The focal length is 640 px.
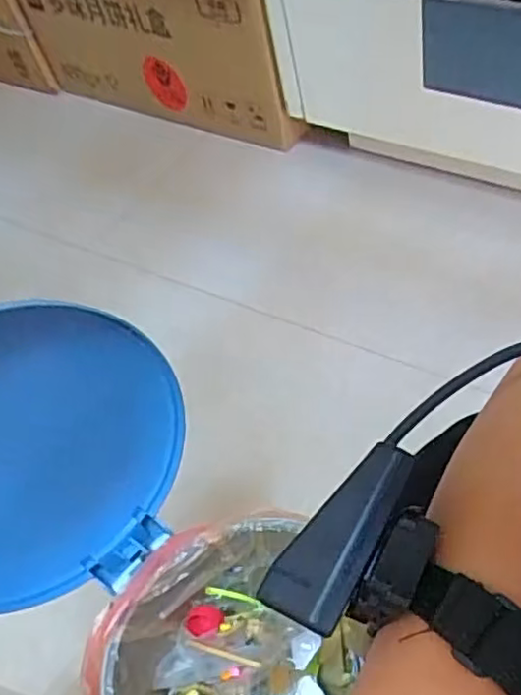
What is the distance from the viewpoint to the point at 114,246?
126.1cm

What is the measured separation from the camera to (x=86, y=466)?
0.524 m

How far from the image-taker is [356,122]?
1.193m

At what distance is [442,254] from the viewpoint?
43.44 inches

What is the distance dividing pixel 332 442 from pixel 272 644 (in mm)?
427

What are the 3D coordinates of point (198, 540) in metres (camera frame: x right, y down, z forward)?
(-0.049, 0.160, 0.521)

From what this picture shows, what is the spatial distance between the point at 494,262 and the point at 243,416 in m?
0.497

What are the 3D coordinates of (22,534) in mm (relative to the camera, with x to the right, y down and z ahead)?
(-171, 143, 498)

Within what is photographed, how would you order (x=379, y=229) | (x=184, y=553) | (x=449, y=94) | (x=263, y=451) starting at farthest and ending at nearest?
(x=379, y=229), (x=449, y=94), (x=263, y=451), (x=184, y=553)

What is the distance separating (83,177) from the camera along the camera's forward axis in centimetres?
140.9

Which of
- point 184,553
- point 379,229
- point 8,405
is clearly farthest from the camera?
point 379,229

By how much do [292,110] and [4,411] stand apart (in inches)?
36.85

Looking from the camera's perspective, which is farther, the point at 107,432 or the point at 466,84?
the point at 466,84

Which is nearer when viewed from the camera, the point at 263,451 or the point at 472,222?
the point at 263,451

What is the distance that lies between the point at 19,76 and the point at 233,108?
1.844 feet

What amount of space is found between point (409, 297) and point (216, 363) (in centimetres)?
33.0

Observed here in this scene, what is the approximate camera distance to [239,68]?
1247 mm

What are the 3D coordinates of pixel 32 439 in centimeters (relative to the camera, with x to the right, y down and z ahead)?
(-15.6, 7.2, 49.0)

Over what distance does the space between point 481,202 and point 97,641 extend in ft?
3.160

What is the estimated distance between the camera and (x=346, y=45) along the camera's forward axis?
43.71 inches

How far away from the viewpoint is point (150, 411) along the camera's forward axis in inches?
21.25

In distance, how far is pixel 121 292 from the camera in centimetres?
118.3

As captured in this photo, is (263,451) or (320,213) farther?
(320,213)
